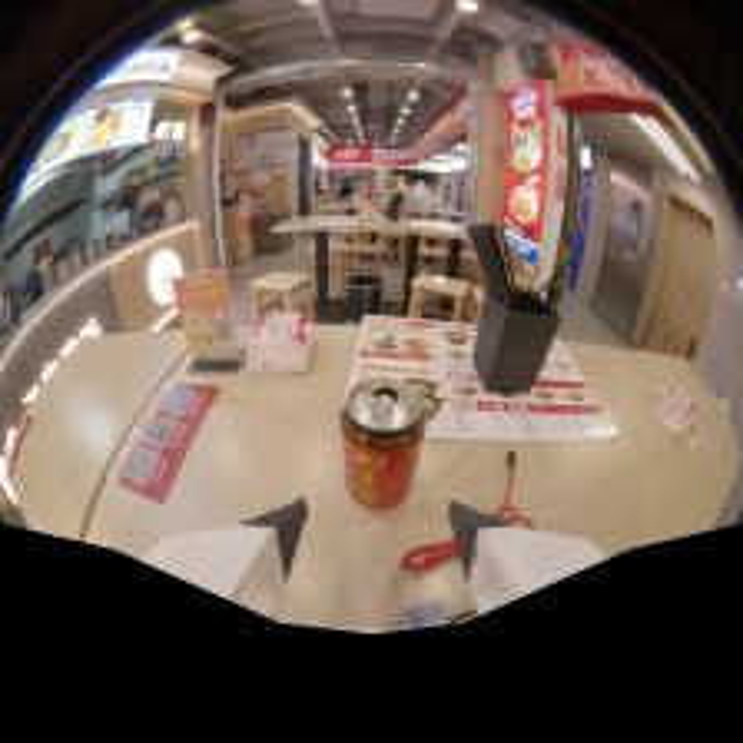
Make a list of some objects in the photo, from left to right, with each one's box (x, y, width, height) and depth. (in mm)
1. wooden stool: [249, 272, 66, 50], 1615 mm
2. red soda can: [342, 378, 83, 133], 188 mm
3. paper menu: [345, 318, 272, 123], 440 mm
4. black trash bin: [348, 275, 37, 47], 1890 mm
5. red cord: [401, 464, 133, 113], 194 mm
6. wooden stool: [408, 275, 63, 47], 1574 mm
7. wooden stool: [461, 252, 23, 33], 2464 mm

